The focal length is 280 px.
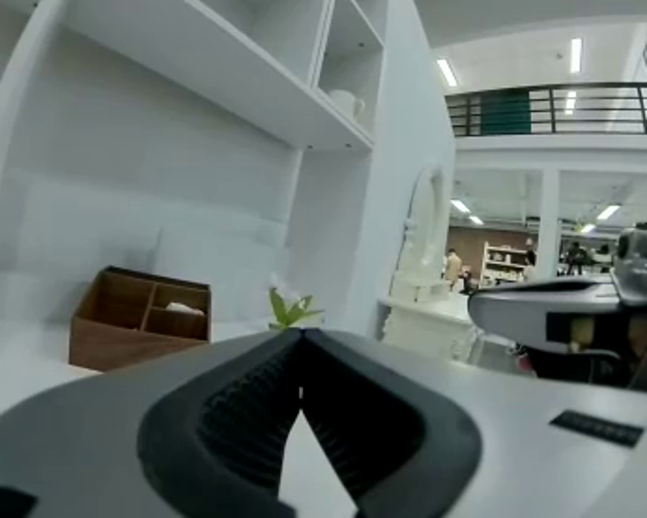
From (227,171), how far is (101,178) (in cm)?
29.7

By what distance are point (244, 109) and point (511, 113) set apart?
4723 mm

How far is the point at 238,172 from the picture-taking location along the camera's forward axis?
0.676m

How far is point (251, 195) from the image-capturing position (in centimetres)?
72.9

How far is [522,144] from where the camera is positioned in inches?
133.77

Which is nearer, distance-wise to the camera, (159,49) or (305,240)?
(159,49)

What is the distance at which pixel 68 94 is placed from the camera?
12.55 inches

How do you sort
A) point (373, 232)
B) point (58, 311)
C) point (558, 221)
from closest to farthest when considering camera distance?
point (58, 311) < point (373, 232) < point (558, 221)

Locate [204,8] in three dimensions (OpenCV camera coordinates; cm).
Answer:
(-15.1, -31.8, 25.3)

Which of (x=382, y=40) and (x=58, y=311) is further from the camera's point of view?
(x=382, y=40)

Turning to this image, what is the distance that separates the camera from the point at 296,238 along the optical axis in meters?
0.833

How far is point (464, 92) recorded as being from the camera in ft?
13.336

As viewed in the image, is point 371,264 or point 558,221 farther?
point 558,221

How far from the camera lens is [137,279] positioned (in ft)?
1.381

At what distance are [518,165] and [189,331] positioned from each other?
4.474m

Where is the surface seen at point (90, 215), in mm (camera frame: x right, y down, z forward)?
(-429, -61, 421)

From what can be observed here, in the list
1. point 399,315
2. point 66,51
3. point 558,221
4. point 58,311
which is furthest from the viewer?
point 558,221

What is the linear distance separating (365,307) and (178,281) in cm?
99.8

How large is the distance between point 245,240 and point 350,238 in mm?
282

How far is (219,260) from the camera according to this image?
0.635m

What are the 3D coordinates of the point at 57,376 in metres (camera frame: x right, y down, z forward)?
(-0.326, 0.170, 0.269)

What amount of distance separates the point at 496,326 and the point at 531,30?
5.435m

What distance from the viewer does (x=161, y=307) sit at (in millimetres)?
441
